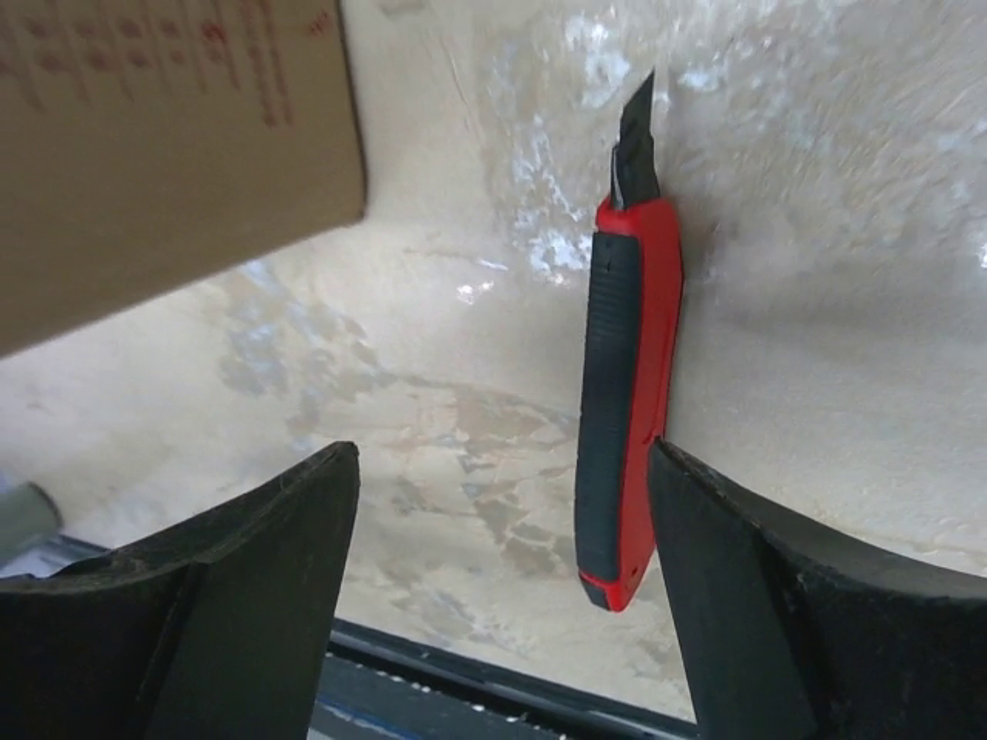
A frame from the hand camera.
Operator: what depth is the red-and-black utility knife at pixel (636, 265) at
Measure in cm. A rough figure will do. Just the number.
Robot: 16
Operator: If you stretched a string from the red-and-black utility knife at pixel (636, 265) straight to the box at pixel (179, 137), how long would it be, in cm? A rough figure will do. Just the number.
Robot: 12
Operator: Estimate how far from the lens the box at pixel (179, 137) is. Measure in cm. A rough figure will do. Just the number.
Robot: 16
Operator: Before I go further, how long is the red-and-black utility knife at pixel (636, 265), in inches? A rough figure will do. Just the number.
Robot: 7
